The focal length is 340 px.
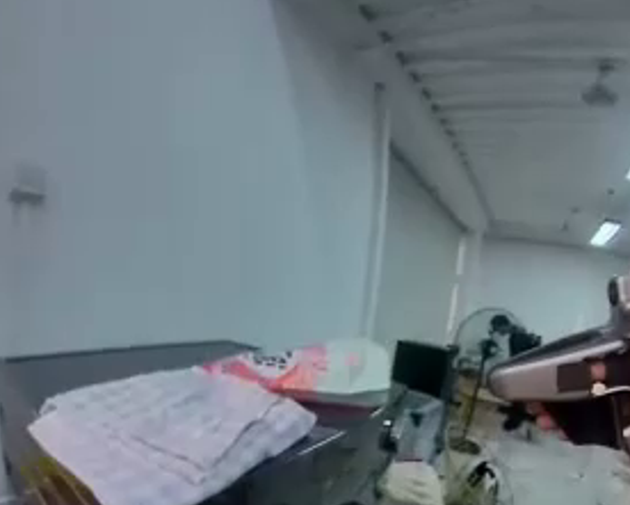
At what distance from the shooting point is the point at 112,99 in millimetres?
904

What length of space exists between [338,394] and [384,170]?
2150mm

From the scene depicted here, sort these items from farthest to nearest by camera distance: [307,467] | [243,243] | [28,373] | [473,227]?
[473,227], [243,243], [28,373], [307,467]

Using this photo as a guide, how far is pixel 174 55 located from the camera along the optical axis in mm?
1095

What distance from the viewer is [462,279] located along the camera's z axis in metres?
5.43

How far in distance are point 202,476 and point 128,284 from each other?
0.87 meters

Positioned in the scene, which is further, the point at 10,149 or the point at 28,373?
the point at 10,149

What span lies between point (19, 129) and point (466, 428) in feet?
14.95

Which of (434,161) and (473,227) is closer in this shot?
(434,161)

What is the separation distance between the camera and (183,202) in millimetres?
1109

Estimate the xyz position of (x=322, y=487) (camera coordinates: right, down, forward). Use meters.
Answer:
(0.027, 0.259, 0.344)

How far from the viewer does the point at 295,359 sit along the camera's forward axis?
1.597 ft

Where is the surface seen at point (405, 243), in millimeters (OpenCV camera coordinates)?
(799, -93, 3335)

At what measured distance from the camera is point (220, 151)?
1255 millimetres

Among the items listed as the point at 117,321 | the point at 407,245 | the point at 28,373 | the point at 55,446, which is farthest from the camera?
the point at 407,245

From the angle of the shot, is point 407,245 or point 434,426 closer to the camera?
point 434,426

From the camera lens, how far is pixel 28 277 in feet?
2.20

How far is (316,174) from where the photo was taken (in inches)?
70.53

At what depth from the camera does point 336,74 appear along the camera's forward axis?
2.01m

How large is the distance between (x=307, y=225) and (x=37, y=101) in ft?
4.00

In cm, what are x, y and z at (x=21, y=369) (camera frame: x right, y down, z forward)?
(-45.1, 16.0, 38.7)

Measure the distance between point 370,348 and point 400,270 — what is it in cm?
278.6

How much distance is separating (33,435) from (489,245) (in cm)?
606.9
